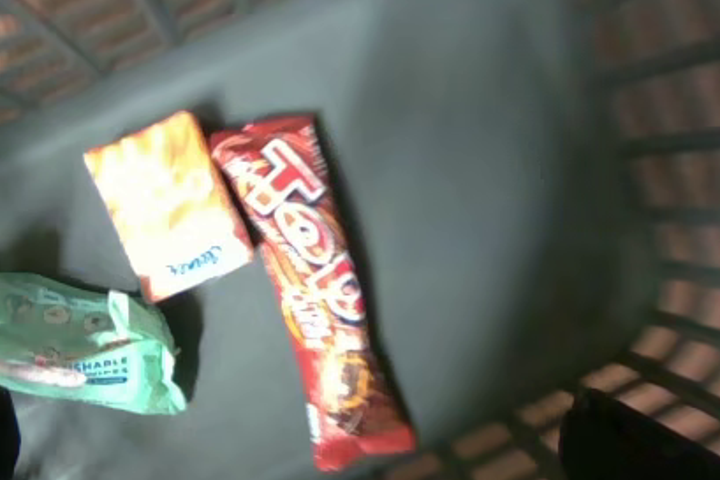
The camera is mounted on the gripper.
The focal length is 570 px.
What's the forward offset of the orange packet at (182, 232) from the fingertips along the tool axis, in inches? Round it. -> I'd say 6 in.
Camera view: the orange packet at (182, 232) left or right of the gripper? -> It's left for the orange packet at (182, 232).
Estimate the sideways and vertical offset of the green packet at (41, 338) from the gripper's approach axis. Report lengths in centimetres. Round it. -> The gripper should go 11 cm to the left and 9 cm down.
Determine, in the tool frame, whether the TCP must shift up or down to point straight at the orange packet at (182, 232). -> You'd move down.
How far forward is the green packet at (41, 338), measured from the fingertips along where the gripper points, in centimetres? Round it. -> The green packet at (41, 338): 14 cm.
